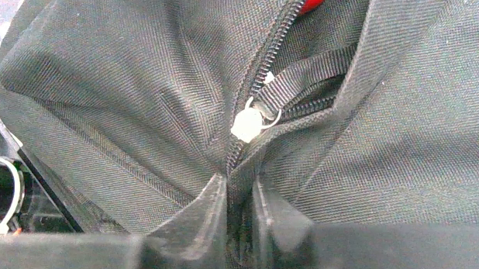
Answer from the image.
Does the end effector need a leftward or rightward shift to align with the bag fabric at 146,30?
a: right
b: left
b

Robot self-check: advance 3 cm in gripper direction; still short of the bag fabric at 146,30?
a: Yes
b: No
a

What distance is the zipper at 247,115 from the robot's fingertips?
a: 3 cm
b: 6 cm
a

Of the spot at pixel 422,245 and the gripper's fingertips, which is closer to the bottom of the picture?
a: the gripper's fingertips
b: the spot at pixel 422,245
b

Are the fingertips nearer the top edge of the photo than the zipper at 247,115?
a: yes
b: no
b

